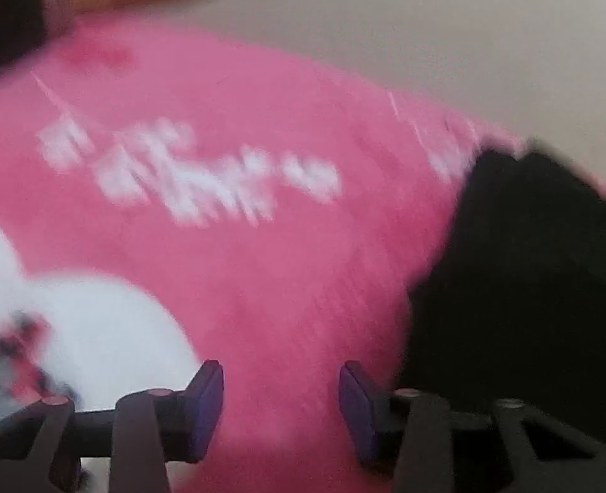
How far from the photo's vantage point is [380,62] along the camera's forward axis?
1.052 meters

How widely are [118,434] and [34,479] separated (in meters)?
0.021

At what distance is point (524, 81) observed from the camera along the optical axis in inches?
35.96

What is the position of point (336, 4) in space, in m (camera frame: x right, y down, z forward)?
(0.083, -0.565, 1.001)

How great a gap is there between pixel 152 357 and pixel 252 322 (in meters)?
0.043

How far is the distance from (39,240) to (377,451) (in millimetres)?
187

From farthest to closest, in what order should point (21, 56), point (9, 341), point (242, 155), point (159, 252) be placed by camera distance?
point (21, 56)
point (242, 155)
point (159, 252)
point (9, 341)

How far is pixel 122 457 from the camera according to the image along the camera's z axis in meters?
0.072

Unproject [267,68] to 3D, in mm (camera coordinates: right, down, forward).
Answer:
(-26, -134, 338)

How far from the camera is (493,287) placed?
209mm

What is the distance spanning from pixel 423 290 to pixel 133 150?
17.4cm

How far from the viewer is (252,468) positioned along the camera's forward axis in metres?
0.151

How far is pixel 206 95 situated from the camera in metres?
0.302

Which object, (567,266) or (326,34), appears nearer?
(567,266)

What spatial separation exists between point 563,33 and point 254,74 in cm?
80.7

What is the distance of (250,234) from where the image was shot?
222mm

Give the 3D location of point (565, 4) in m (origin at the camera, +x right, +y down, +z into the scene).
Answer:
(0.534, -0.489, 0.757)

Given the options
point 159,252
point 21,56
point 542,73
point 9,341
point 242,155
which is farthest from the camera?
point 542,73

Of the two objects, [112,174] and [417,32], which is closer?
[112,174]

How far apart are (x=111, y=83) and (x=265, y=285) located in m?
0.209

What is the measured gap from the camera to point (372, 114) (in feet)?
1.011

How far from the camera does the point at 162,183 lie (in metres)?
0.239
